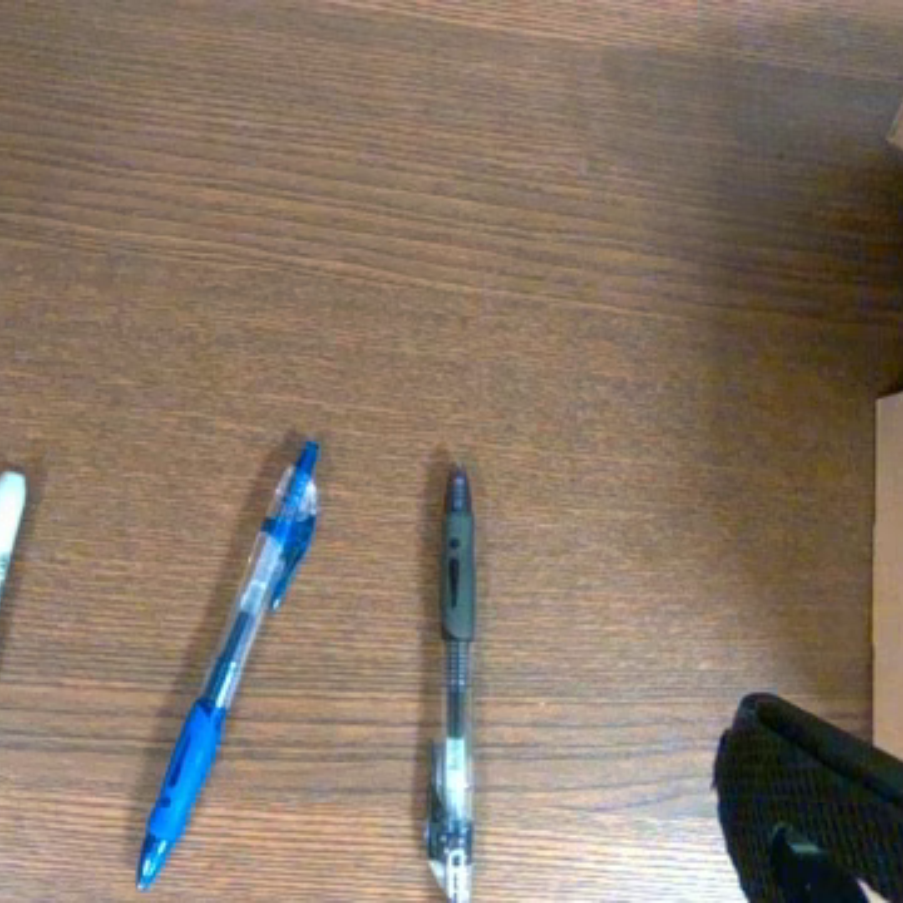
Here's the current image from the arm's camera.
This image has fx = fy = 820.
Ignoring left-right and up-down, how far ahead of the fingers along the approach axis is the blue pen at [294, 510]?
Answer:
15.6 centimeters in the pointing direction.
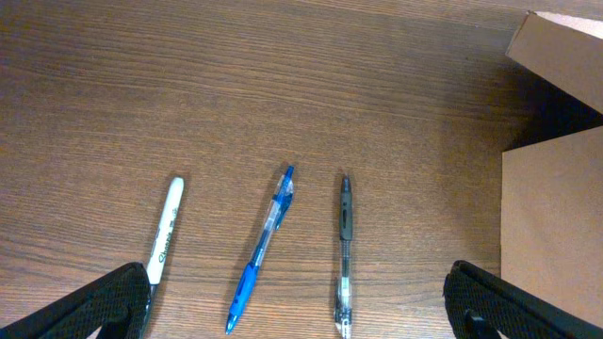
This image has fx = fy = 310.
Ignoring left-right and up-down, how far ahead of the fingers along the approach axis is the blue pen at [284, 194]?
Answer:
15.5 centimeters in the pointing direction.
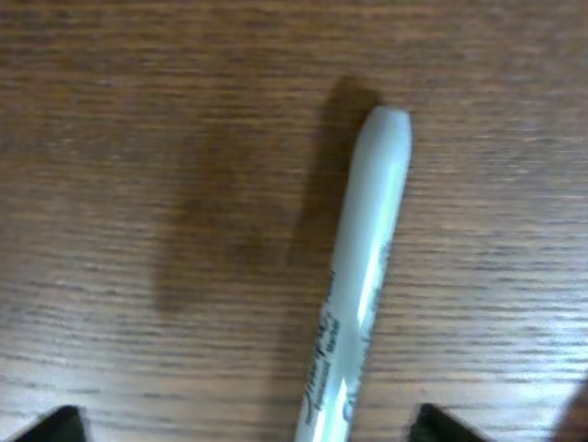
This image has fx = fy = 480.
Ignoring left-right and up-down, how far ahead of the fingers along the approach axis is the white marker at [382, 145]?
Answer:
2.0 centimeters in the pointing direction.
